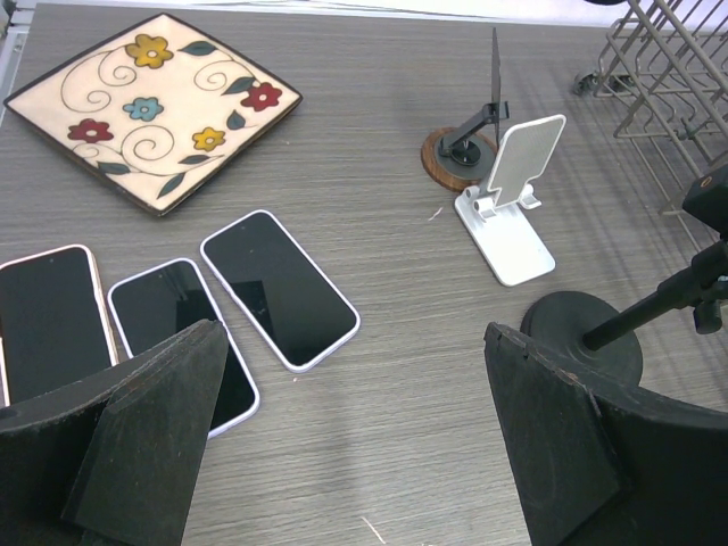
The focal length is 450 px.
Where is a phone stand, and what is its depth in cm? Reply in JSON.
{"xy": [489, 207], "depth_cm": 42.6}
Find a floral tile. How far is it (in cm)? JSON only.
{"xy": [157, 105], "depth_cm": 46.2}
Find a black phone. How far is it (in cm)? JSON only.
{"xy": [57, 340], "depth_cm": 34.0}
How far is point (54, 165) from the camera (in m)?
0.422
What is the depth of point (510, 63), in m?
0.595
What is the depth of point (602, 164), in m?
0.529
